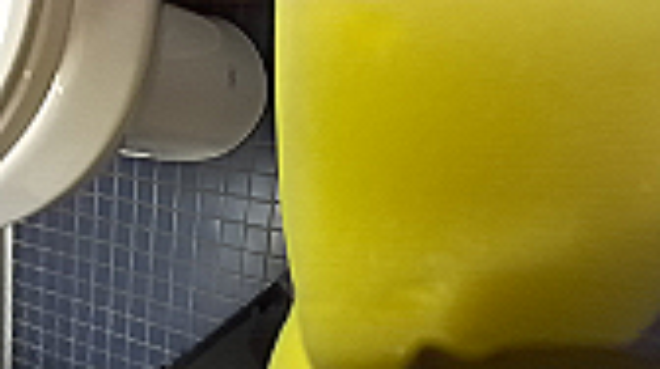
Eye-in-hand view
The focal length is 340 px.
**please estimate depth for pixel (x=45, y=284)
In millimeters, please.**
792 mm

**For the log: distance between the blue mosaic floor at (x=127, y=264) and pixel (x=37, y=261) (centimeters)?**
25.7 cm

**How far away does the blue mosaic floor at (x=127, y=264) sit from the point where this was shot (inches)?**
28.6 in

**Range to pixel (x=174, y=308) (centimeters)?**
70.8 cm

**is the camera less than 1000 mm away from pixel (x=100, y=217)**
yes

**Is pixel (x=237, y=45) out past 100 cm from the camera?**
no

